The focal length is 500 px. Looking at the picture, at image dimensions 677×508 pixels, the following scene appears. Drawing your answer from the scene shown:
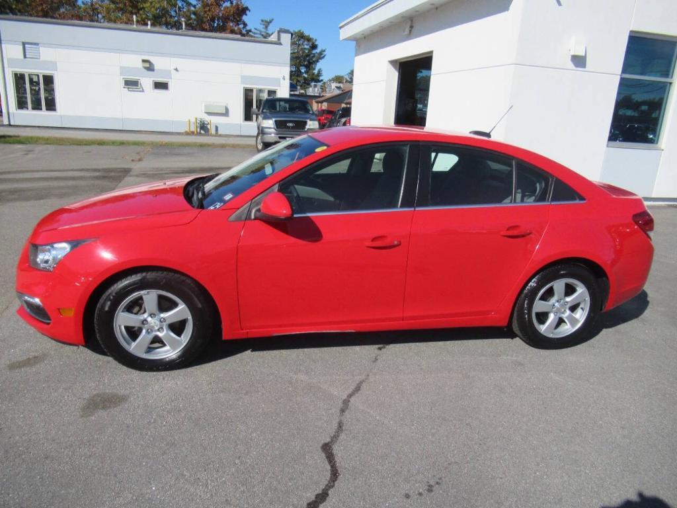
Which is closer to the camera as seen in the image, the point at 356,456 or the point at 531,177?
the point at 356,456

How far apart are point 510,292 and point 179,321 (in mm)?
2404

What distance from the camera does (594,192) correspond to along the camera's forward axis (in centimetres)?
388

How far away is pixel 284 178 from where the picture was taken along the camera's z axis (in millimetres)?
3379

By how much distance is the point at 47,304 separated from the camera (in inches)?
124

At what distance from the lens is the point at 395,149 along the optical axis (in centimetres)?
359

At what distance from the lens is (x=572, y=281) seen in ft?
12.6

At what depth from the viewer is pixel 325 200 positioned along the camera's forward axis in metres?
3.42

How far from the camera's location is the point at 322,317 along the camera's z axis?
3.48m

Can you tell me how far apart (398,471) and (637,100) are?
9.76 meters

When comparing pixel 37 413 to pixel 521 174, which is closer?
pixel 37 413

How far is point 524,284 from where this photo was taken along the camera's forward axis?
12.3ft

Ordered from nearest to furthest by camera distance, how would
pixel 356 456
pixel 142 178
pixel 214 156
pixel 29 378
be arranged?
1. pixel 356 456
2. pixel 29 378
3. pixel 142 178
4. pixel 214 156

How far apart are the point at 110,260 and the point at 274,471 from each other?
63.5 inches

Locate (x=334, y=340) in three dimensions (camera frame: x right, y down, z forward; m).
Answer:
(-0.03, 0.69, 3.97)

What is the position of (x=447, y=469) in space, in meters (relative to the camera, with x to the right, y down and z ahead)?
(0.58, 1.13, 2.61)

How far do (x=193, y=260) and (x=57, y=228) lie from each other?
0.96 m

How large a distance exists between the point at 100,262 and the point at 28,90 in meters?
29.2

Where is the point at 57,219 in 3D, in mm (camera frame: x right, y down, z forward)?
(-1945, -241, 3434)

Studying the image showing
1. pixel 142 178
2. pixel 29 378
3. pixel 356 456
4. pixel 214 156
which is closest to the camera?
pixel 356 456

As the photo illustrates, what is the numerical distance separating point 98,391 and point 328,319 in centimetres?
154

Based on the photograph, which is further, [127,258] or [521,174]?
[521,174]

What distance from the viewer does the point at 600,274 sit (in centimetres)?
394
